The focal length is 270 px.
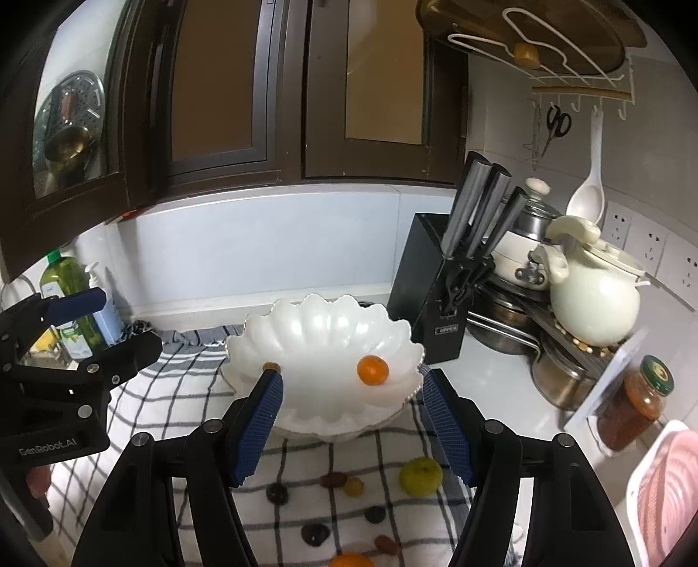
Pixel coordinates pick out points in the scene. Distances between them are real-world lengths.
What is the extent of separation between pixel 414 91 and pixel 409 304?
45.6 cm

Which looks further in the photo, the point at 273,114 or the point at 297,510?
the point at 273,114

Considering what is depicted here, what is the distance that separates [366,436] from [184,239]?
0.44m

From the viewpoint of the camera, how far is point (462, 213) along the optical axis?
27.3 centimetres

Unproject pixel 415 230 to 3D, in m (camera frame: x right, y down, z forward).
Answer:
(0.093, -0.104, 0.386)

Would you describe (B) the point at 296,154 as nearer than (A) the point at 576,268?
No

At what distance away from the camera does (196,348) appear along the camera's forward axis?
0.44 meters

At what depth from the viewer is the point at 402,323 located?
42.2 cm

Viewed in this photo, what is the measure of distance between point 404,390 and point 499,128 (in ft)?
1.78

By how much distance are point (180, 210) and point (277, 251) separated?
20.0 centimetres

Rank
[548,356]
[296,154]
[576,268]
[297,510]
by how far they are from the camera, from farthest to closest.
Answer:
[296,154] > [548,356] > [576,268] > [297,510]

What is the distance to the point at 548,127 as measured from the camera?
31.7 centimetres

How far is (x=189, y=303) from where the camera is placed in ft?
1.55

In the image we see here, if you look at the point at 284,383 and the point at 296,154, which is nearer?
the point at 284,383

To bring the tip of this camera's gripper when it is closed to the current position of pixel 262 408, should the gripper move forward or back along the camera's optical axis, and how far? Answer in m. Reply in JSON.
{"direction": "back", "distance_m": 0.039}

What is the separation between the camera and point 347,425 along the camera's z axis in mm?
319

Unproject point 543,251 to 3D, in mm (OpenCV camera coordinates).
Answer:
(245, -63, 279)

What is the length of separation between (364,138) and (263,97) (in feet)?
0.80

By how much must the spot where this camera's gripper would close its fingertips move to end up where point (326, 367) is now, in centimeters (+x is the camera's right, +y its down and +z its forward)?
(-4.4, 7.0, 28.7)

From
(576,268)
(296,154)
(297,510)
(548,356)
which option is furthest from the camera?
(296,154)

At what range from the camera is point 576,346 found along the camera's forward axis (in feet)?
0.90

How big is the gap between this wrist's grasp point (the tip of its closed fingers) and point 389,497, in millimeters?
220

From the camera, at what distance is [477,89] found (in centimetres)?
40.2

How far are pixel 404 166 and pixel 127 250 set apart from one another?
1.935 feet

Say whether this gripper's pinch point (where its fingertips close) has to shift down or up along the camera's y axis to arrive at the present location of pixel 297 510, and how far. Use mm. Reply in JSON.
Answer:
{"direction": "down", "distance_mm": 194}

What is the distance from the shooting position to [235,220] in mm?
422

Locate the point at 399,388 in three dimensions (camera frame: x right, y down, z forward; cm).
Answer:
(6.3, 12.0, 34.9)
